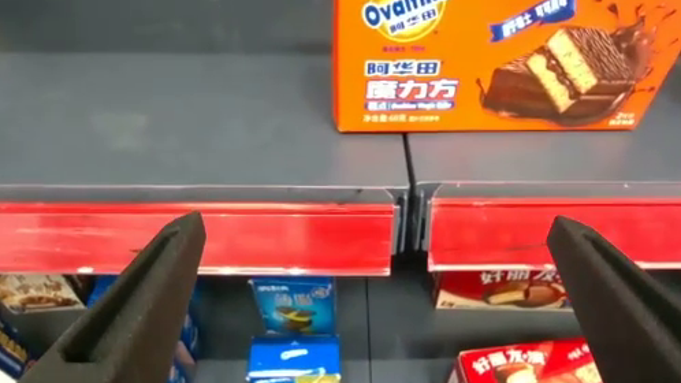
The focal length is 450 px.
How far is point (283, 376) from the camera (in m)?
0.47
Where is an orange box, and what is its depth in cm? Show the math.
Location: (514, 58)
Edge pixels: (332, 64), (673, 64)
Size in pixels = 673 − 332 = 341 px
Real size ≈ 17.3 cm
Distance = focal length × real size / size in pixels = 450 × 17.3 / 341 = 22.8 cm
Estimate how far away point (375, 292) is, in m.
0.69
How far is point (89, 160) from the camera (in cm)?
24.7
